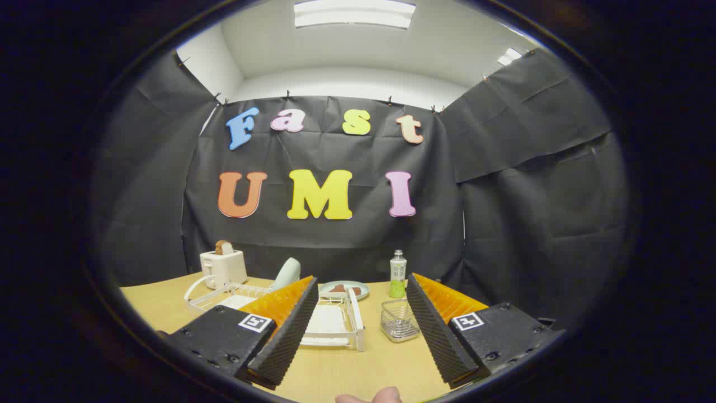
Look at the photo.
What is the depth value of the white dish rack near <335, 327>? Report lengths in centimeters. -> 35.4 centimeters
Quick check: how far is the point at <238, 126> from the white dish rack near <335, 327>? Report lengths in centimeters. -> 136.2 centimeters
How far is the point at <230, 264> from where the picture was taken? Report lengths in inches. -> 20.3 inches
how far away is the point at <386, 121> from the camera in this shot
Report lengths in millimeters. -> 1156 millimeters
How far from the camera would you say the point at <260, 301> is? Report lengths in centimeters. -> 8.6 centimeters
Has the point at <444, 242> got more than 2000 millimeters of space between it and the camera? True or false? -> False
